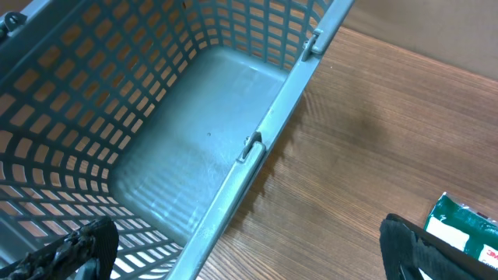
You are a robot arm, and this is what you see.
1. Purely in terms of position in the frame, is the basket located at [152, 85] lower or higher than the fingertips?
higher
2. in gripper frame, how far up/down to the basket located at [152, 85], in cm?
down by 3.8 cm
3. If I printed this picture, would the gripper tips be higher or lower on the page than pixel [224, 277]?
higher
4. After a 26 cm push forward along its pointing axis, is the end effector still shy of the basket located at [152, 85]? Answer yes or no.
yes
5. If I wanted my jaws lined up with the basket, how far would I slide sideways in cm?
left by 17.4 cm
